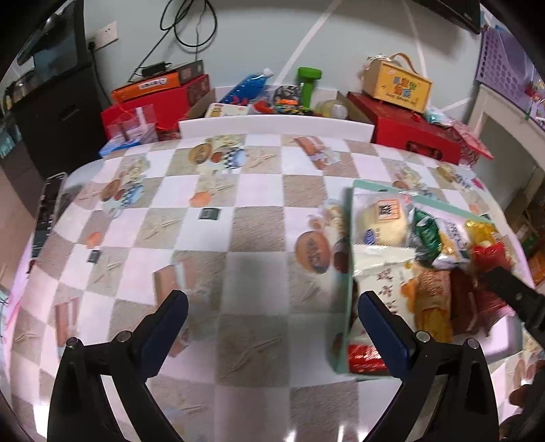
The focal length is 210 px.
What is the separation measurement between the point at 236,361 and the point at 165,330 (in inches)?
3.89

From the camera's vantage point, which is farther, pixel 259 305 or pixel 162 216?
pixel 162 216

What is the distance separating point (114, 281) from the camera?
0.614ft

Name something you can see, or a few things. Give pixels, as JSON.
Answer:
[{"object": "tray", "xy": [349, 283]}]

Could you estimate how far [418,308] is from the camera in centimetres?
14.2

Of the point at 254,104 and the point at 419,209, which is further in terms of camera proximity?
the point at 254,104

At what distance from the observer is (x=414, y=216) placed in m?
0.216

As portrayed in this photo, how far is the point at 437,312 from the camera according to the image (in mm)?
133

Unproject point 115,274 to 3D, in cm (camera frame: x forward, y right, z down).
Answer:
(19.2, -18.2, 4.8)

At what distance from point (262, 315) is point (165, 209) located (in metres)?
0.186

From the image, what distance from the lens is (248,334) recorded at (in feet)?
0.545

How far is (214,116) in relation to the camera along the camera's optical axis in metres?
0.435

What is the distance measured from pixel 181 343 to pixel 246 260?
10.5 centimetres

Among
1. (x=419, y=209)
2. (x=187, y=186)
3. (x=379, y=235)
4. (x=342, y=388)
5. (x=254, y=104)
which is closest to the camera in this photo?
(x=342, y=388)

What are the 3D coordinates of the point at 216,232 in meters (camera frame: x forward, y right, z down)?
(0.232, -0.062, -0.002)

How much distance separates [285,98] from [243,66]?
0.190m

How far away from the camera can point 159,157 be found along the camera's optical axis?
1.033ft

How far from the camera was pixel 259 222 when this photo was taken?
0.797 feet
